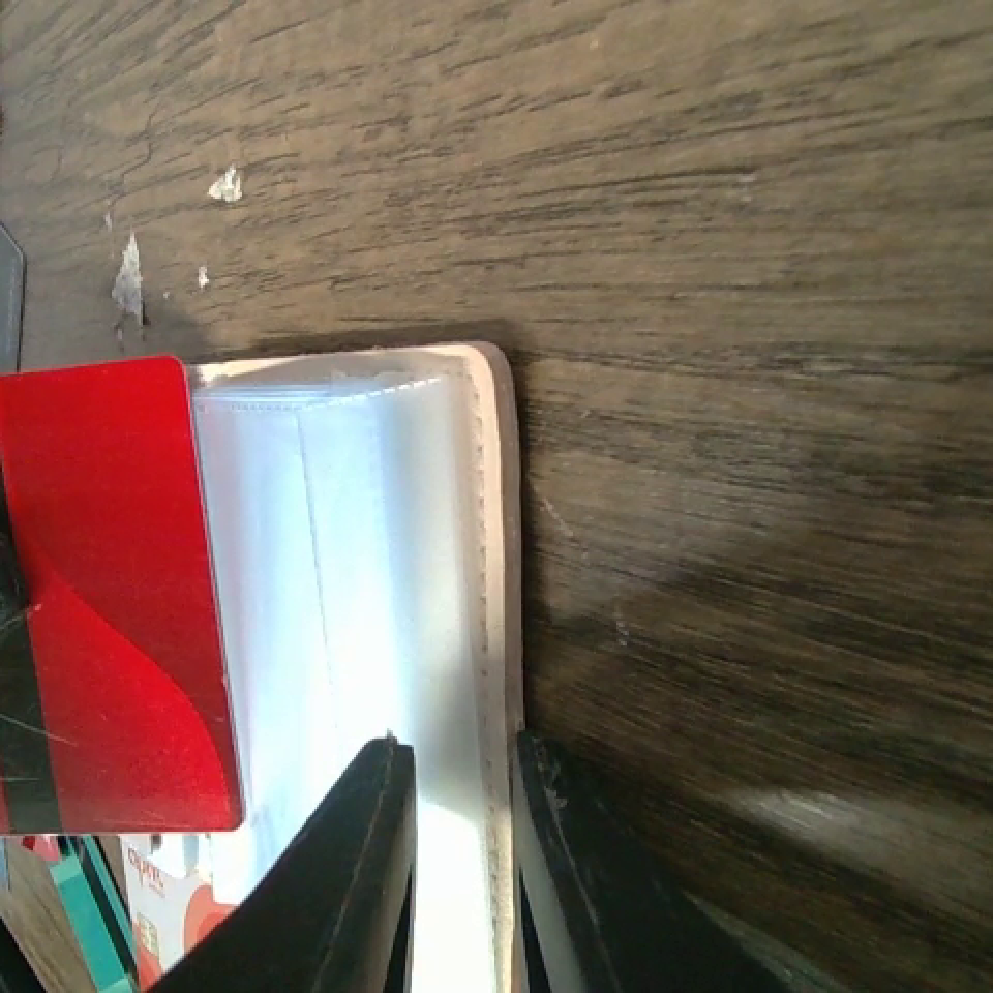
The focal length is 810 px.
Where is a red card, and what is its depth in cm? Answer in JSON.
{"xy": [94, 718], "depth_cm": 14.6}
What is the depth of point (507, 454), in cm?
9.0
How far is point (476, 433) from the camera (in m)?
0.09
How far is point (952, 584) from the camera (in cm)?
6.3
